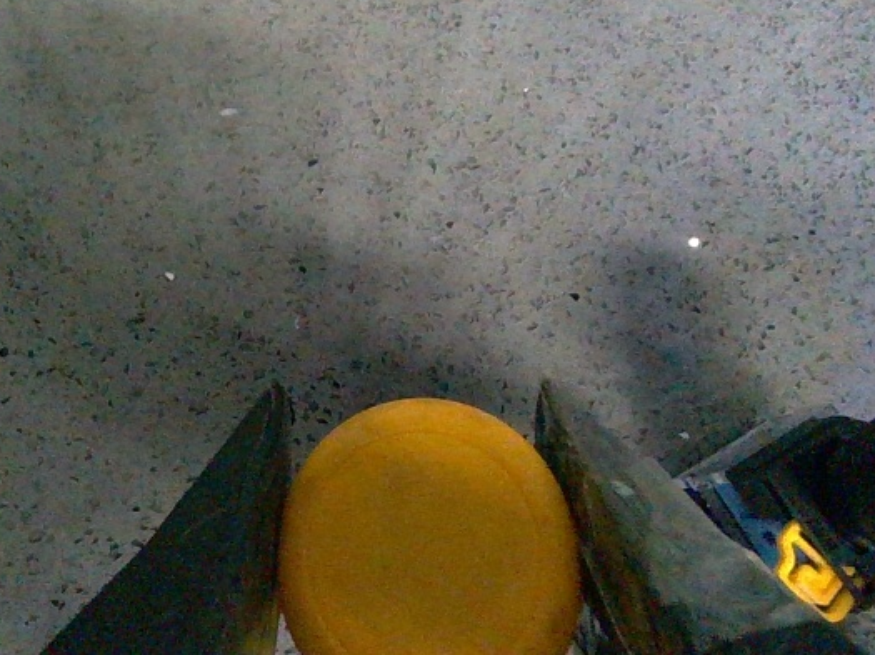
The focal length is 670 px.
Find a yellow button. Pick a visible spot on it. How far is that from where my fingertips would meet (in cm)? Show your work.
Where the fingertips would meet: at (406, 405), depth ≈ 10.2 cm
Yellow button: at (427, 530), depth ≈ 7.9 cm
Ahead = object depth − fingertip depth = 7.9 − 10.2 = -2.3 cm
Right of the fingertips ≈ 0.1 cm
Down from the fingertips ≈ 1.0 cm
Distance = √(ahead² + right² + down²) = √((-2.3)² + 0.1² + 1.0²) = 2.5 cm
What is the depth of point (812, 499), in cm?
12.8
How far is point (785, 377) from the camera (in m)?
0.17
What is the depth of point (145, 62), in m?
0.21
